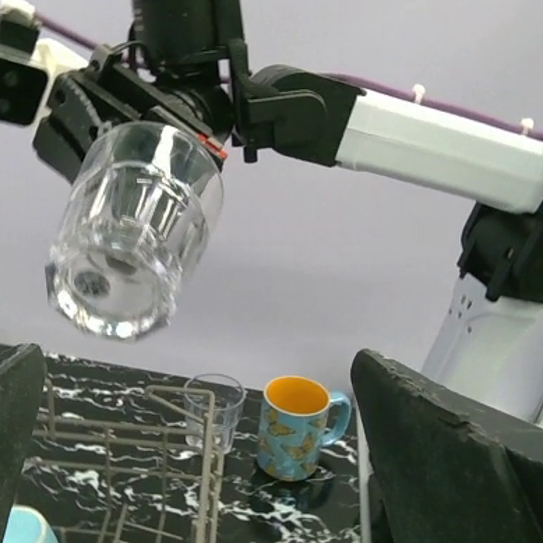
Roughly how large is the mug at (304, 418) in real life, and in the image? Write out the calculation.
True size ~ 13.3 cm
Endpoints: (293, 480), (311, 380)
Size in pixels = sqrt((311 - 293)**2 + (480 - 380)**2) = 102 px
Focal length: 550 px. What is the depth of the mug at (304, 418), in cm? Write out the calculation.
Distance = focal length * true size / size in pixels = 550 * 13.3 / 102 = 71.7 cm
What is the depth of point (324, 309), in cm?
87.5
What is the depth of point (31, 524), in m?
0.46
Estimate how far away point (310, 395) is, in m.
0.73
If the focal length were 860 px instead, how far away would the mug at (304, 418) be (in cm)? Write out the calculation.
Distance = focal length * true size / size in pixels = 860 * 13.3 / 102 = 112.1 cm
